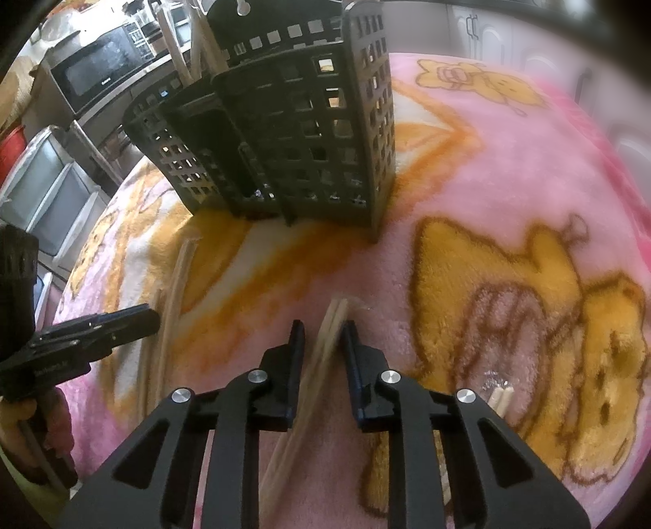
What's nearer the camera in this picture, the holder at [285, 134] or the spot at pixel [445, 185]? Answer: the holder at [285, 134]
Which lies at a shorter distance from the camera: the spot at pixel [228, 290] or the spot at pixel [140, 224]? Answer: the spot at pixel [228, 290]
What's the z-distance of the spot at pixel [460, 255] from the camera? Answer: about 12.2 centimetres
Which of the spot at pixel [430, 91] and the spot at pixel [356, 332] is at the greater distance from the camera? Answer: the spot at pixel [430, 91]
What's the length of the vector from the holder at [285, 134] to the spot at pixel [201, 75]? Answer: about 11.3 centimetres
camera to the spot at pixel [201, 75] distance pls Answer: about 12.8 centimetres
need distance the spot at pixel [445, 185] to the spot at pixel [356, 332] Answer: about 11.5 centimetres
